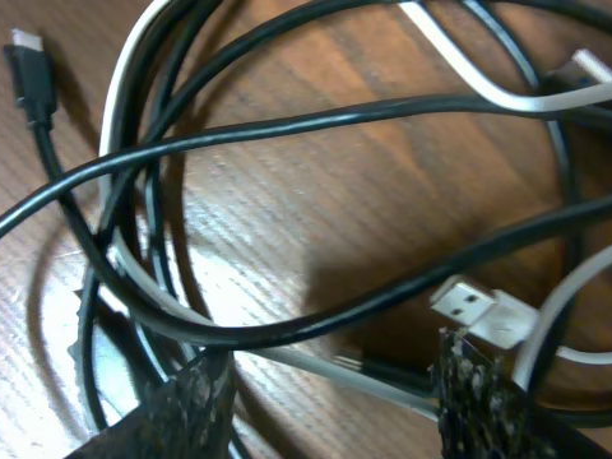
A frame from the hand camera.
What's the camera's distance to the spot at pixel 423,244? 4.8 inches
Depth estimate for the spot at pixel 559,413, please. 4.6 inches
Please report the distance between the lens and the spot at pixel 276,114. 4.9 inches
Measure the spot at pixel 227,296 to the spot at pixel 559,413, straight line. 4.1 inches
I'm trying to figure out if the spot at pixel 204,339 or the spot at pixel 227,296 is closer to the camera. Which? The spot at pixel 204,339
